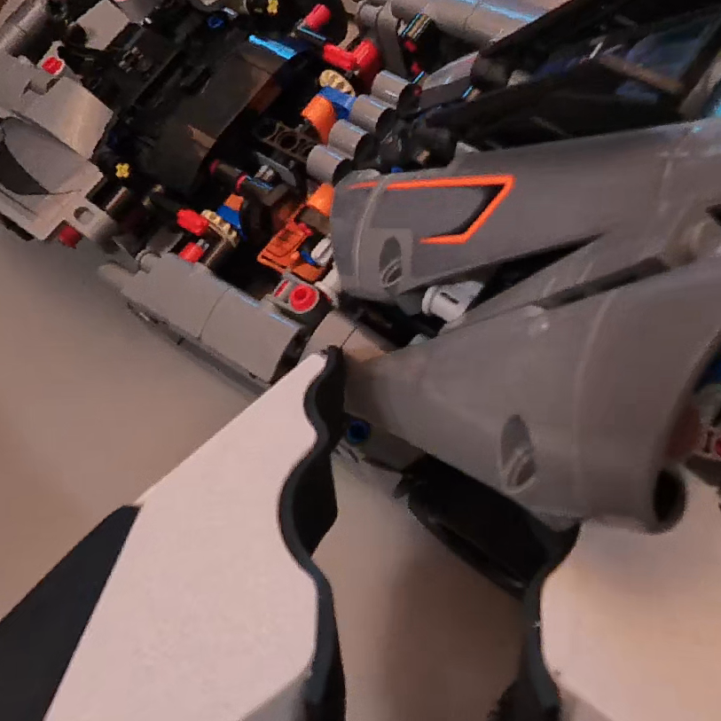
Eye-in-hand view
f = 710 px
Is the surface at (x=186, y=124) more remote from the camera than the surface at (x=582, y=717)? Yes.
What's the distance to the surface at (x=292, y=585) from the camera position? 8.0 cm.
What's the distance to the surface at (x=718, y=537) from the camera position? 8.1 cm.
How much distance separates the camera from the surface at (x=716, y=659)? 6.6 cm.
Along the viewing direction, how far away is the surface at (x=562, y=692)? 6.5 cm.
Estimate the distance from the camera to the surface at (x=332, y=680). 7.1 cm.
